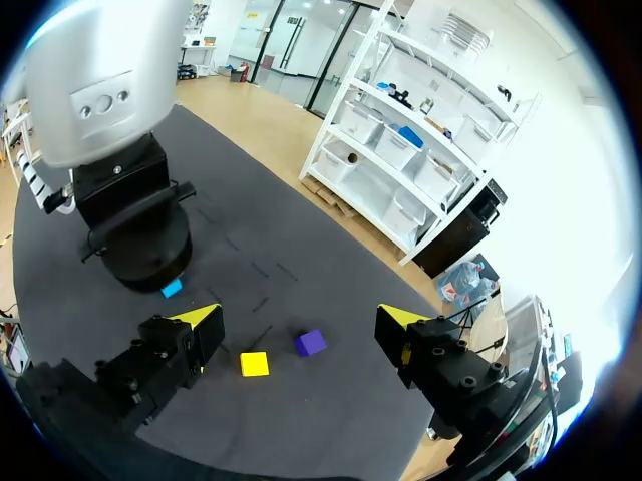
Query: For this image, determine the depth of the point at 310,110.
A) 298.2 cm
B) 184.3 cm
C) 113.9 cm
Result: A)
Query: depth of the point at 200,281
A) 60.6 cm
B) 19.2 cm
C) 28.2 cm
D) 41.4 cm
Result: C)
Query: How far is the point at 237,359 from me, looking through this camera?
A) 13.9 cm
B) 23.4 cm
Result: B)
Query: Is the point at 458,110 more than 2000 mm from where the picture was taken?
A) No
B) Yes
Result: A)
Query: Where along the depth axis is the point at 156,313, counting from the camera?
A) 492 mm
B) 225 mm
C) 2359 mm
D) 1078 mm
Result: B)
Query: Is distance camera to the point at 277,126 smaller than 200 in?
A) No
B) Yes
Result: B)
